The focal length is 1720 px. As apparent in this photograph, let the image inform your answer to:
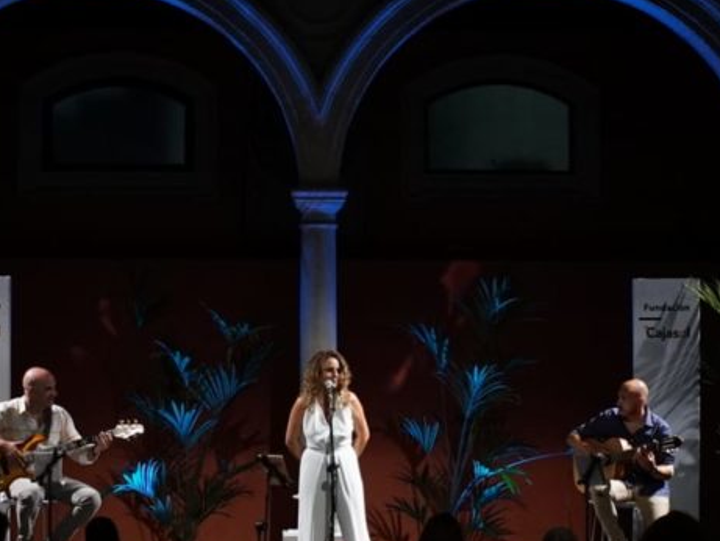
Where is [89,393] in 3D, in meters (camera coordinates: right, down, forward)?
(-2.16, 0.98, 13.68)

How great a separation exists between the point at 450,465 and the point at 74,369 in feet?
10.2

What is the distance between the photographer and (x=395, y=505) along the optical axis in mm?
13627

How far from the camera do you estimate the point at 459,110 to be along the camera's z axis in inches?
577

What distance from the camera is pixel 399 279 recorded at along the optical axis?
1385 cm

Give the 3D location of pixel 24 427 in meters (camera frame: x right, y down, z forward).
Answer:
(-2.49, 1.17, 12.67)

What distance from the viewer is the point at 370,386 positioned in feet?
45.3

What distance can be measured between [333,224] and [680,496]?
3.58 metres

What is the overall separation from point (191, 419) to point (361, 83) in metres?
2.85

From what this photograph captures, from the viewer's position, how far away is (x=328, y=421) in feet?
38.6

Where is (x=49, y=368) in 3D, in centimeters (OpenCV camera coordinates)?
(-249, 78, 1370)

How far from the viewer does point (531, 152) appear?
14628 millimetres

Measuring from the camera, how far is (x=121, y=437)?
505 inches

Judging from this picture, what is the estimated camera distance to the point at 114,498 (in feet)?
45.0

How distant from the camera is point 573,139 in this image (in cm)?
1461

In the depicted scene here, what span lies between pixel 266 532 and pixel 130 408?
1.46 metres
